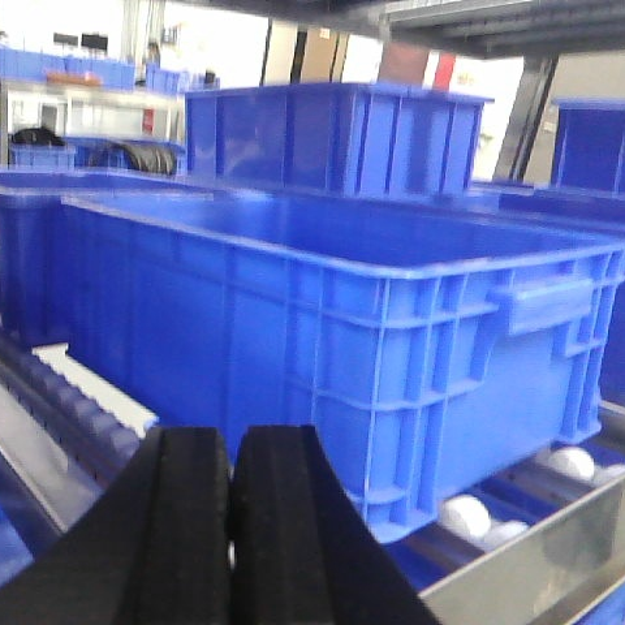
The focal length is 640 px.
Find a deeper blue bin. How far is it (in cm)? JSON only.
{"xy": [348, 139], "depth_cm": 93.1}
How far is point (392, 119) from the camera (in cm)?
95.8
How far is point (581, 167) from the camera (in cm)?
108.8
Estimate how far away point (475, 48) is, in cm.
144.5
